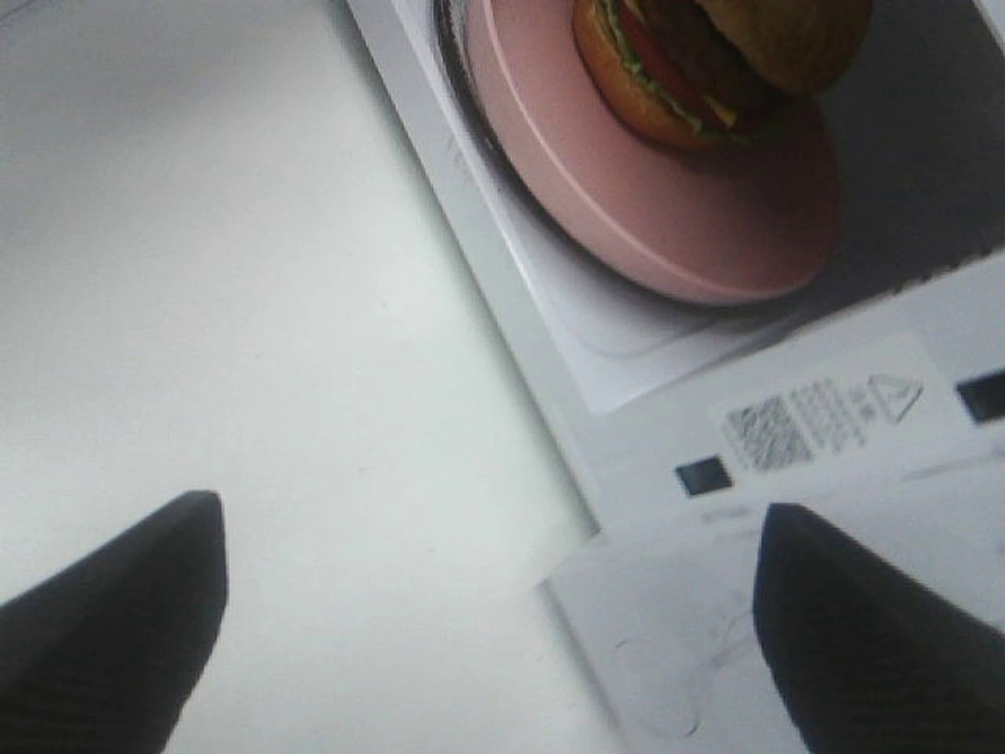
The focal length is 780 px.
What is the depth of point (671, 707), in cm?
24.6
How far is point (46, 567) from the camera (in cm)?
21.9
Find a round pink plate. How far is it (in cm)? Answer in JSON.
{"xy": [730, 223], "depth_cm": 33.3}
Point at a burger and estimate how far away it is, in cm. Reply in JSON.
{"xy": [699, 74], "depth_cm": 30.9}
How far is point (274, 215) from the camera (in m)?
0.290
